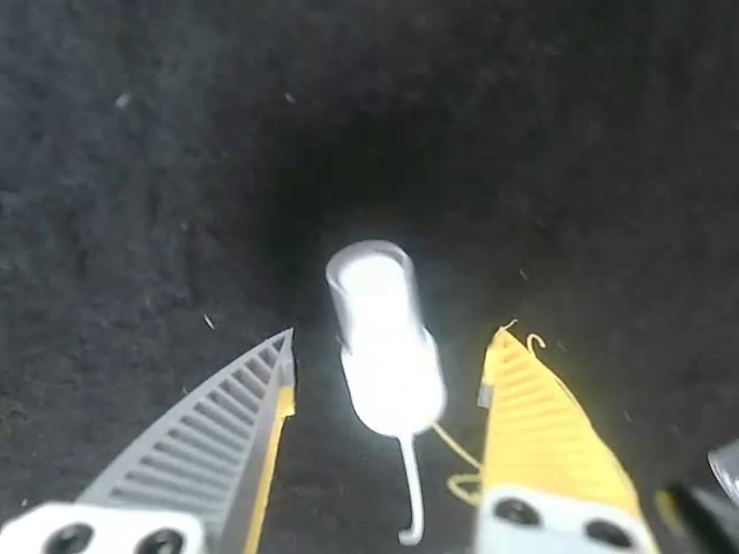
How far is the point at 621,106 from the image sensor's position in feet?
0.346

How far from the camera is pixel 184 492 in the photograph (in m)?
0.083

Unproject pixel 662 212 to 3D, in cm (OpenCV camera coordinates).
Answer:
(7.2, -1.4, 12.5)

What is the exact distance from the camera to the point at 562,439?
0.090m

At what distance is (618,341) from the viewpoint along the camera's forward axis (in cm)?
15.5

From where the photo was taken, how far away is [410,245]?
12.1 cm

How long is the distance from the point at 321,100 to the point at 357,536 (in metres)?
0.181

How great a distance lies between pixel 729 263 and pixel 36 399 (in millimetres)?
185

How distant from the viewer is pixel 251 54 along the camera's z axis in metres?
0.090

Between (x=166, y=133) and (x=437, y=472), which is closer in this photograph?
(x=166, y=133)

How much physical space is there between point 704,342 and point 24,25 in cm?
18.4

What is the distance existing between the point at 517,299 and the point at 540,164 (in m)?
0.040

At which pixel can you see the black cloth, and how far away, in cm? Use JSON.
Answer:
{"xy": [140, 139], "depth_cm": 9.7}

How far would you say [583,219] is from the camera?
0.123 metres

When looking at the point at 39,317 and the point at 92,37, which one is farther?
the point at 39,317

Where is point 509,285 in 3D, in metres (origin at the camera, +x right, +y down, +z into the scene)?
(0.039, 0.004, 0.134)

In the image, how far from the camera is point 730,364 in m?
0.166

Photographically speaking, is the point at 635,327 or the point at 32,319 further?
the point at 635,327
